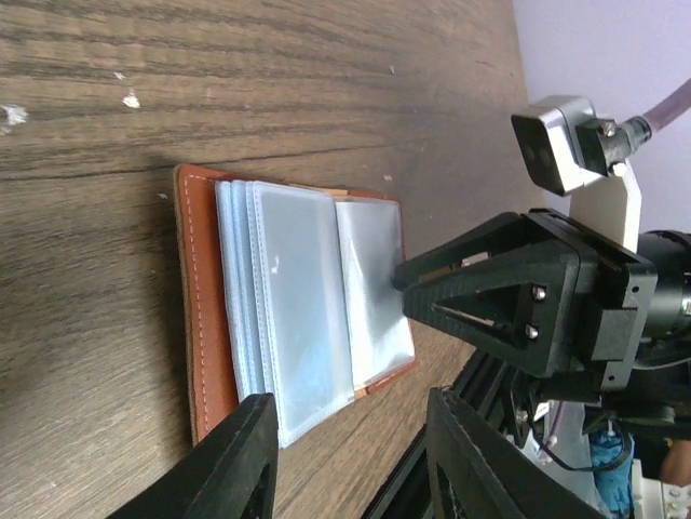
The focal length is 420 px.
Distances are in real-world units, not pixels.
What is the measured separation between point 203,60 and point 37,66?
0.190 ft

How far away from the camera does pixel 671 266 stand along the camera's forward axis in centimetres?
20.4

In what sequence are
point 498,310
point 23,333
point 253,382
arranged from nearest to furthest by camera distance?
point 23,333, point 253,382, point 498,310

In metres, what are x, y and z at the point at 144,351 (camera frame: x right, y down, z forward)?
(-0.063, 0.027, 0.129)

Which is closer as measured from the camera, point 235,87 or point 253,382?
point 253,382

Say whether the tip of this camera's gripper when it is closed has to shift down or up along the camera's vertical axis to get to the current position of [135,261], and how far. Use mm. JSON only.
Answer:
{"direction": "up", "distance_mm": 35}

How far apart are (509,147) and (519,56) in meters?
0.196

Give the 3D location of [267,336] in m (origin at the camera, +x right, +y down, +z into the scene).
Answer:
(-0.028, 0.025, 0.145)

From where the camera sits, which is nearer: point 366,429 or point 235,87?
point 235,87

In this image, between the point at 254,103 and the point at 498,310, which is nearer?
the point at 254,103

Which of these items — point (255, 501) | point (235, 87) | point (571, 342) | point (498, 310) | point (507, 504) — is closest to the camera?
point (507, 504)

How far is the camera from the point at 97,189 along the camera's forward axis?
0.122m

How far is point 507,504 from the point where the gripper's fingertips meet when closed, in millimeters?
47

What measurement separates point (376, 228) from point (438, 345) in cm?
11.8

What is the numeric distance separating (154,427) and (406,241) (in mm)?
186

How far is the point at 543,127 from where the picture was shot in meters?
0.190

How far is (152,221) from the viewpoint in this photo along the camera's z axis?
13.5cm

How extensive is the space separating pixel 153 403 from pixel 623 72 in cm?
72.5

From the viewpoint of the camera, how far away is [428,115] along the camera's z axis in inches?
12.68

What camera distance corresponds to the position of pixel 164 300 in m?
0.135

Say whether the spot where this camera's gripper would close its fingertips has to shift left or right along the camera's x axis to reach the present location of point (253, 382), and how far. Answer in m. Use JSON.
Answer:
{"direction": "left", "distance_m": 0.033}

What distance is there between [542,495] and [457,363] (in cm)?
28.2

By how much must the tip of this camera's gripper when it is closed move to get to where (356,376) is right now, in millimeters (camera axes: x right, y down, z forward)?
(3, 19, 105)

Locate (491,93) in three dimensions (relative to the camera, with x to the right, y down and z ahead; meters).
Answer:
(0.159, -0.190, 0.472)

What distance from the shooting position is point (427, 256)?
0.237 m

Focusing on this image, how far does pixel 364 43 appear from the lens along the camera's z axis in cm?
25.4

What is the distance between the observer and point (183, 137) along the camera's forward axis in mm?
147
